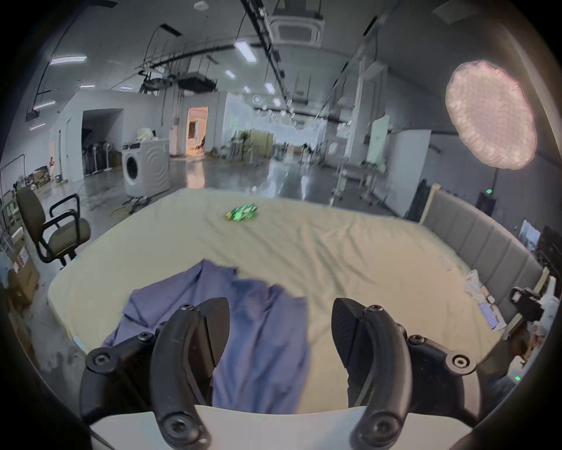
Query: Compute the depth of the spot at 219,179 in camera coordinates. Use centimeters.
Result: I'd say 335.7 cm.
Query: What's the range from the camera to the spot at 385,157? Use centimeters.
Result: About 350.2 cm from the camera.
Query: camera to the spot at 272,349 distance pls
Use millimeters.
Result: 278 mm, roughly.
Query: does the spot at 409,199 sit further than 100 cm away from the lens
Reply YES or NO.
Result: YES
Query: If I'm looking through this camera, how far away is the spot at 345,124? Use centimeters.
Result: 600.4 cm.
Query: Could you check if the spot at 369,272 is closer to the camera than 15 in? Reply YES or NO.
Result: NO
